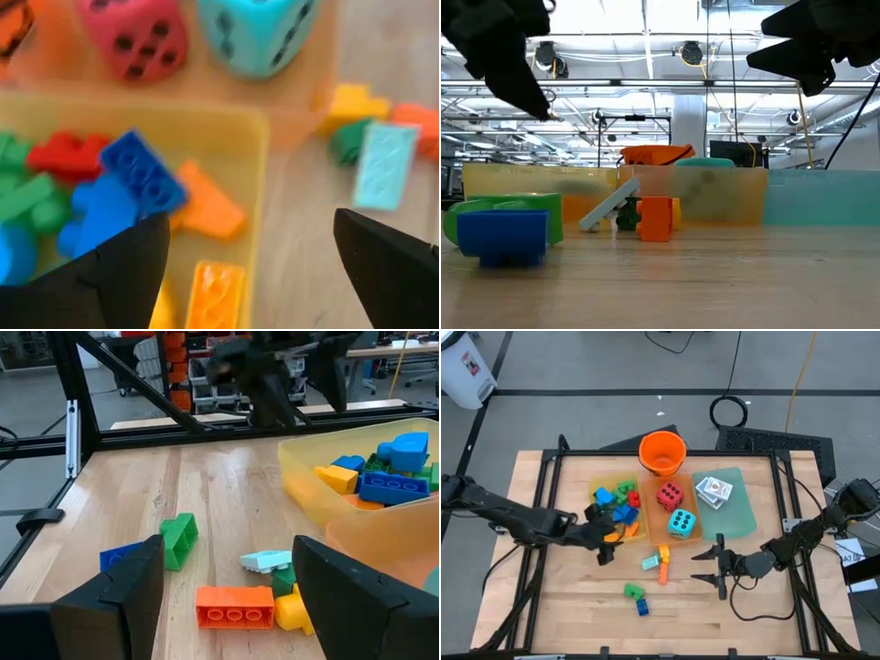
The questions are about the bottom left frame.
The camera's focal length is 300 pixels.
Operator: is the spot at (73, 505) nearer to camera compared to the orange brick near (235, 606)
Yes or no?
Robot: no
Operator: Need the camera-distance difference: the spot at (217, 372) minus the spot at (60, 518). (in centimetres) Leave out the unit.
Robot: -9.7
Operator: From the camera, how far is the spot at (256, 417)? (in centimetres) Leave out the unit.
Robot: 60.8
